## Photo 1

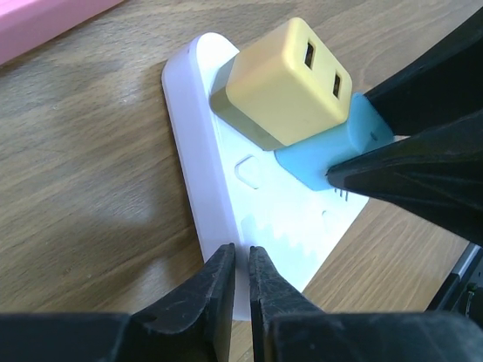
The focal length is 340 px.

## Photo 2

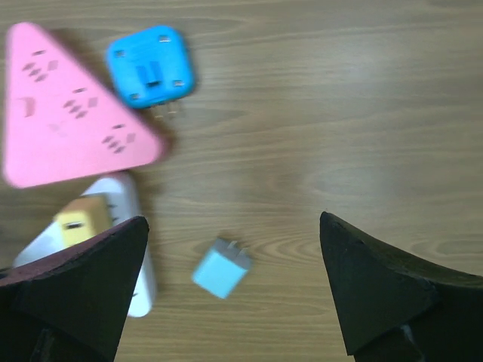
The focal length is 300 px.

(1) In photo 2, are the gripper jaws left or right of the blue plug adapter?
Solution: Right
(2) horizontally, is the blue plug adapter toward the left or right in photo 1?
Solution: Right
